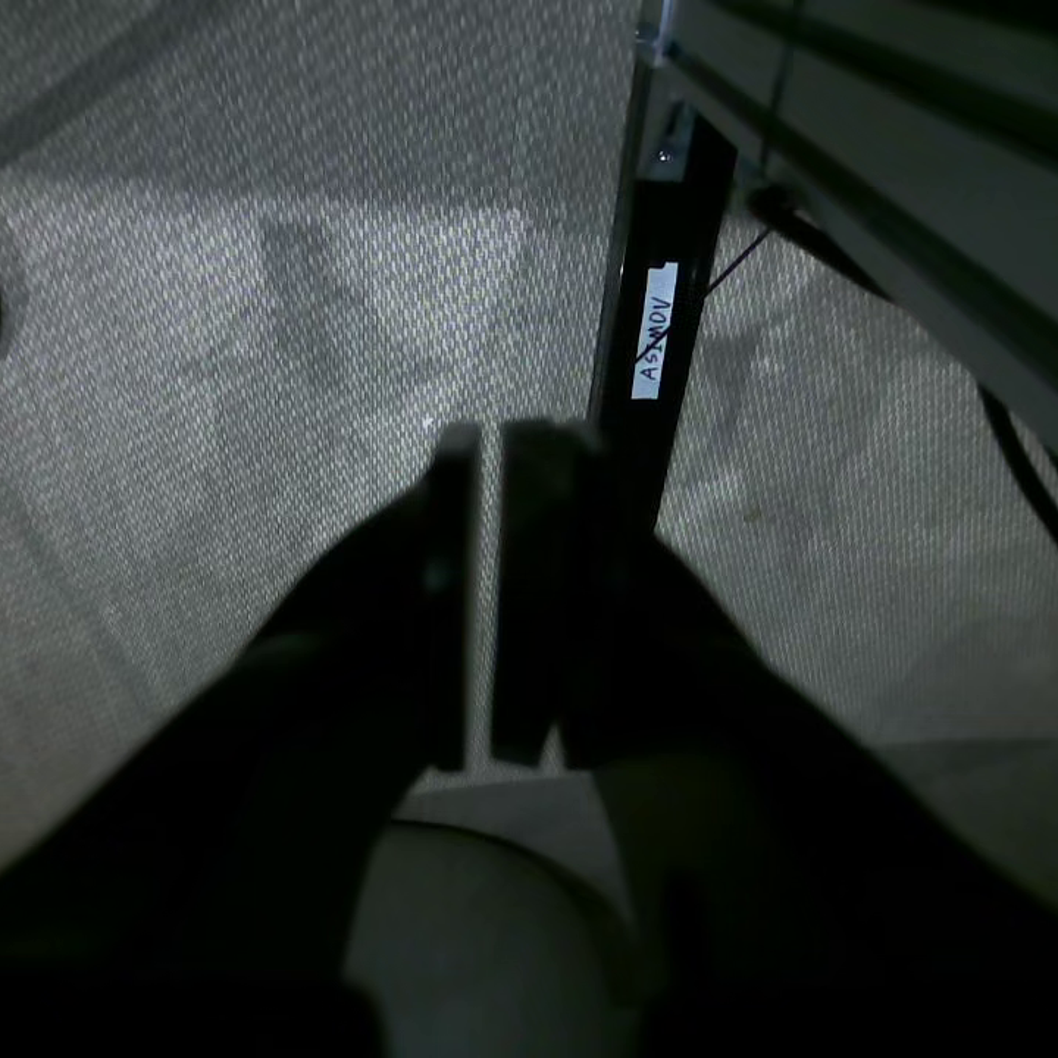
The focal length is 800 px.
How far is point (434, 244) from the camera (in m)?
0.53
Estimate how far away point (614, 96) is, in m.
0.48
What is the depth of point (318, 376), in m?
0.59
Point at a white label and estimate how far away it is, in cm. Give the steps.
Position in the image: (661, 281)
Opposite edges: (645, 399), (664, 265)
Span in the image = √((664 − 645)² + (399 − 265)²) = 135 px
True span ≈ 9.3 cm
Depth = focal length × true span ÷ span in the image = 800 × 9.3 ÷ 135 = 55.1 cm
